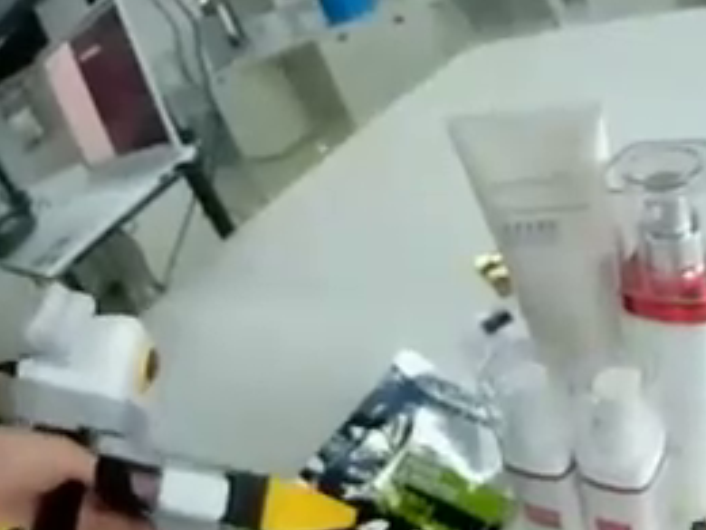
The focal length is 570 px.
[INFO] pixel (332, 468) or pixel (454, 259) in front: pixel (332, 468)
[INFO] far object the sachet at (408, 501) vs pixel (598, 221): sachet at (408, 501)
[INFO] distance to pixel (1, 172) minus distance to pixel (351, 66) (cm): -161.9
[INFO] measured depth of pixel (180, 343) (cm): 58.6
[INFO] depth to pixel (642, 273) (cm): 17.8
